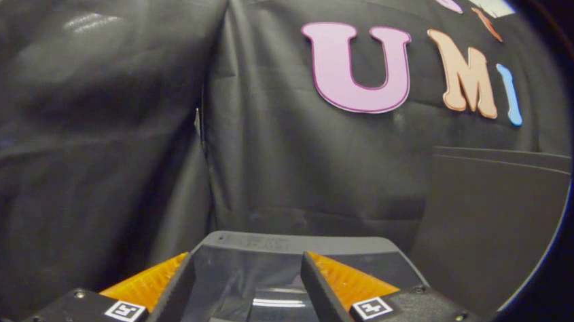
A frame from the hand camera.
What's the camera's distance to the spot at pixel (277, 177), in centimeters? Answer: Approximately 49.3 centimetres
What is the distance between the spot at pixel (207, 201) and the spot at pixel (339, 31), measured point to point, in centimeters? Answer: Approximately 58.1 centimetres
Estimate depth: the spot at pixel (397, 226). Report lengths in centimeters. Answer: Approximately 46.5 centimetres
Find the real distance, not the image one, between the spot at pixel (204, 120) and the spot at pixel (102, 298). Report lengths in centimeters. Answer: Approximately 47.3 centimetres
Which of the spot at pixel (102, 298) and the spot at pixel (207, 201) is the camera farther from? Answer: The spot at pixel (207, 201)
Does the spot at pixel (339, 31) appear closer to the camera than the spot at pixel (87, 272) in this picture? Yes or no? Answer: No
